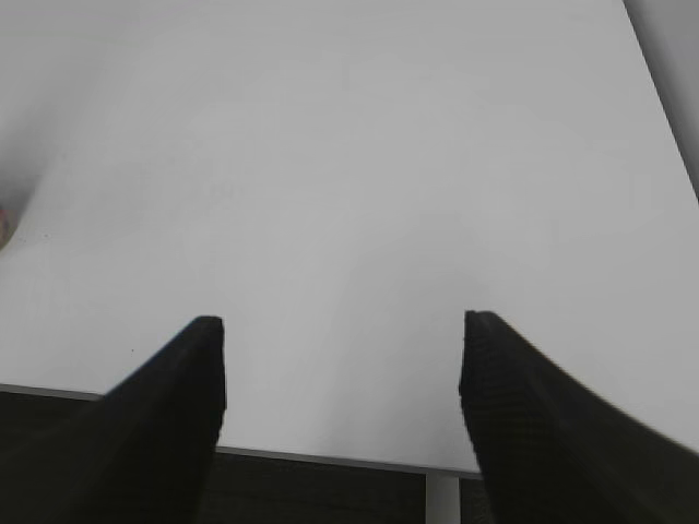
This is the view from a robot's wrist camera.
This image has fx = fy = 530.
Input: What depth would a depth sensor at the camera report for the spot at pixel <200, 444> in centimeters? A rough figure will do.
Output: 10
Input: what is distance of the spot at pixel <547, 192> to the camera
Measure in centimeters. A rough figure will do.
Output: 44
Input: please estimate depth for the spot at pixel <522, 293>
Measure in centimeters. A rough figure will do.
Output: 39
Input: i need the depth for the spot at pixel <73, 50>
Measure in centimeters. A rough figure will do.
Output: 50
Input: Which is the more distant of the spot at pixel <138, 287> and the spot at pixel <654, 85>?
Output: spot at pixel <654, 85>
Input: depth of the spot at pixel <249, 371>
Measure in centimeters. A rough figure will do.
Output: 34
